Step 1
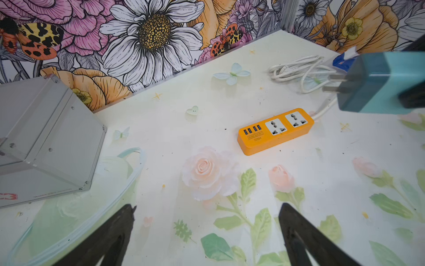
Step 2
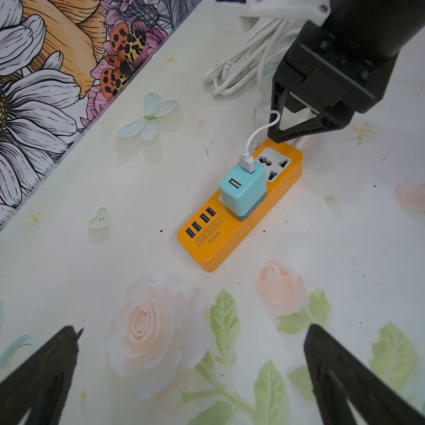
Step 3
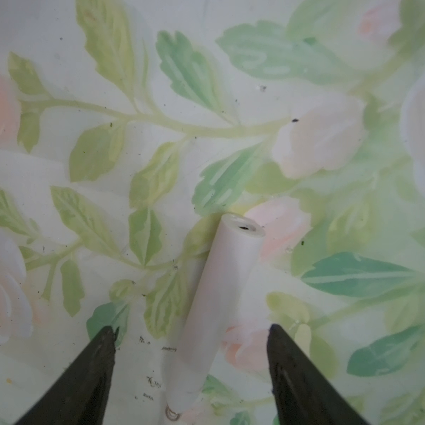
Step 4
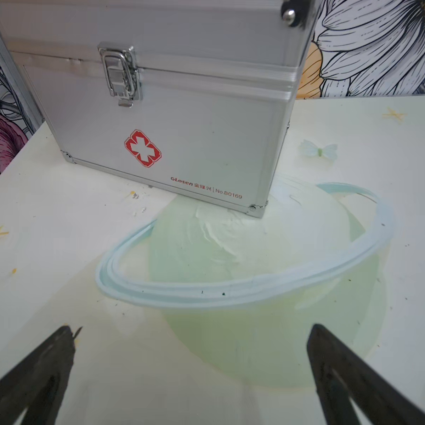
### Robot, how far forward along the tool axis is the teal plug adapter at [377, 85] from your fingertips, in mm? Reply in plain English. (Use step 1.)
In the gripper's forward direction, the gap from the tips to the teal plug adapter at [377, 85] measures 43mm.

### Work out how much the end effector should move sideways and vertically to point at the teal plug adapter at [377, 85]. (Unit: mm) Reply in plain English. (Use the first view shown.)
In the wrist camera view, aligning the jaws with the teal plug adapter at [377, 85] takes a move of 118mm to the right and 66mm up.

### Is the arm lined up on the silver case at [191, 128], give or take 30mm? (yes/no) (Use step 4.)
no

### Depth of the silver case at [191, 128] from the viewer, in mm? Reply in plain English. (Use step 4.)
The estimated depth of the silver case at [191, 128] from the camera is 187mm.

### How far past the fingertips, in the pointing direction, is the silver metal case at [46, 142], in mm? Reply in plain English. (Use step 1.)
The silver metal case at [46, 142] lies ahead of the gripper tips, along the gripper axis, by 145mm.

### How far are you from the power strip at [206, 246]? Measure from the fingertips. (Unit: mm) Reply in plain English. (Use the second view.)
Measured at the fingertips, my distance to the power strip at [206, 246] is 156mm.

